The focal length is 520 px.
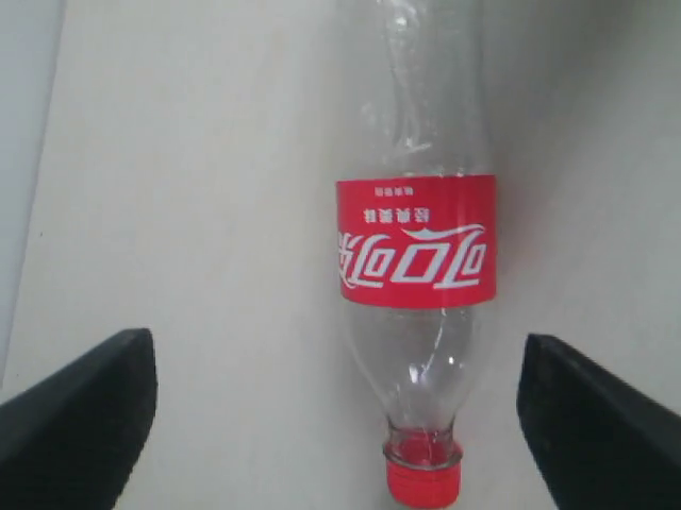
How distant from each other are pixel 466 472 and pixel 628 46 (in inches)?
7.63

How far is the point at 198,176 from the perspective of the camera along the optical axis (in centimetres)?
29.4

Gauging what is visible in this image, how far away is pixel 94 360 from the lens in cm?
9.7

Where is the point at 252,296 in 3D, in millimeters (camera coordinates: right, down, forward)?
(-47, 36, 286)

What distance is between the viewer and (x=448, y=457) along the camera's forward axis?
208mm

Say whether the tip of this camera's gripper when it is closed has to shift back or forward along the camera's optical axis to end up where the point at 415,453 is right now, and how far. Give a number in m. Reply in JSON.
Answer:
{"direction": "forward", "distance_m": 0.091}

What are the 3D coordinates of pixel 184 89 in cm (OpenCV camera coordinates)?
(-8.5, -7.9, 29.3)

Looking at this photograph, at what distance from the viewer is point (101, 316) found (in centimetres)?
33.7

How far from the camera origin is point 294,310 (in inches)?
10.86

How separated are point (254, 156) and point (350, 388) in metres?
0.130

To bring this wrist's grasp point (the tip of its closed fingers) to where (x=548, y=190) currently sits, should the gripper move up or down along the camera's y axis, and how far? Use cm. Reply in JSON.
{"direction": "up", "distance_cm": 4.9}

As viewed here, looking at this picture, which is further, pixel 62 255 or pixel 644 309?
pixel 62 255

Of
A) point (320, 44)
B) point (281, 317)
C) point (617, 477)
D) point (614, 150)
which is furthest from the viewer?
point (281, 317)

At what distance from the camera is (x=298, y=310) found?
0.902 feet

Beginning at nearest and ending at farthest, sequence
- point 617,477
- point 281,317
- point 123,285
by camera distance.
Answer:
point 617,477, point 281,317, point 123,285

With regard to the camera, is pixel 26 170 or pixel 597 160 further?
pixel 26 170

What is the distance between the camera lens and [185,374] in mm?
311

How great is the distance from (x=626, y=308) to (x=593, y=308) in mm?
12

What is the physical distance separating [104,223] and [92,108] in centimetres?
7.1

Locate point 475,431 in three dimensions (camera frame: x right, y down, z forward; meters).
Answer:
(0.062, 0.091, 0.240)

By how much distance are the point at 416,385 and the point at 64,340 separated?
0.263 metres

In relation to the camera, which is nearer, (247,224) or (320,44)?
(320,44)

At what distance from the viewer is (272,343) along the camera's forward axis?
28.3cm

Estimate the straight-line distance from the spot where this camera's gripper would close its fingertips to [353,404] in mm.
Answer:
156

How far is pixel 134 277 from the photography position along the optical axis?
0.322 meters

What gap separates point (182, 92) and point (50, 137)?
0.110 meters

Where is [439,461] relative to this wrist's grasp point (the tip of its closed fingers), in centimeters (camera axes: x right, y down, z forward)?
(3.8, 5.8, 8.7)
